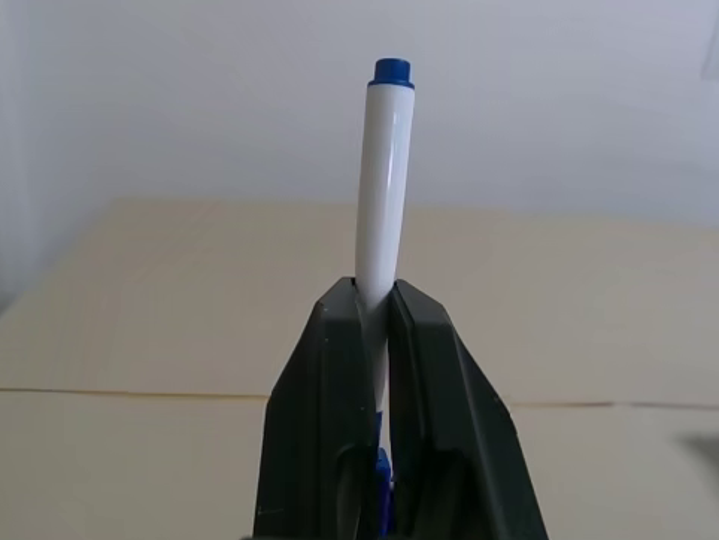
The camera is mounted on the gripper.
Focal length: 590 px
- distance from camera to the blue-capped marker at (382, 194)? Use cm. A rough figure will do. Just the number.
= 12
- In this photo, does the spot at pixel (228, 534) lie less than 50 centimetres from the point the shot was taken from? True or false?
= true
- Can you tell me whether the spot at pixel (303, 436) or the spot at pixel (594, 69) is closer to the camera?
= spot at pixel (303, 436)
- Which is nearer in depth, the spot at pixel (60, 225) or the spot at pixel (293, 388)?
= spot at pixel (293, 388)
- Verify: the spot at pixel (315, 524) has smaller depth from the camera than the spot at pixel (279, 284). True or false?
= true
